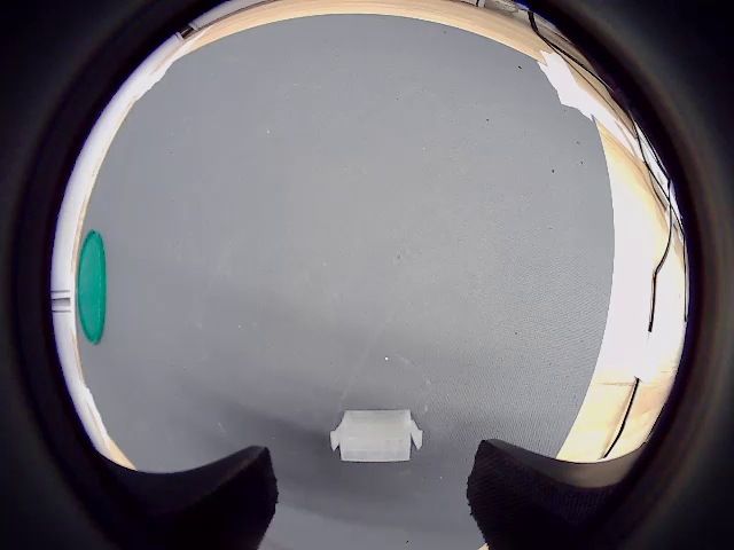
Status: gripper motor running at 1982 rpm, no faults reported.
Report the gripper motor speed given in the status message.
The gripper motor is running at 1982 rpm.

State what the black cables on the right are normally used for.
Carrying power or data.

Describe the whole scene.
A wide, round camera view looks down on a grey surface with pale wooden edges, framed by two dark gripper fingers at the bottom. A translucent whitish plastic piece lies near the fingers, and a flat green rounded object sits at the left edge. Black cables run along the right side.

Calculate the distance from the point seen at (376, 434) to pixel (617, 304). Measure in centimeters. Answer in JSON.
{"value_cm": 12.8}

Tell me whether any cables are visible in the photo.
Yes, black cables.

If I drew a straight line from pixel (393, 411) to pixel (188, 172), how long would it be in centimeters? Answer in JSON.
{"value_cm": 14.1}

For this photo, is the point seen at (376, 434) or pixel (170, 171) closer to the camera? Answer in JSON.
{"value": "point seen at (376, 434)"}

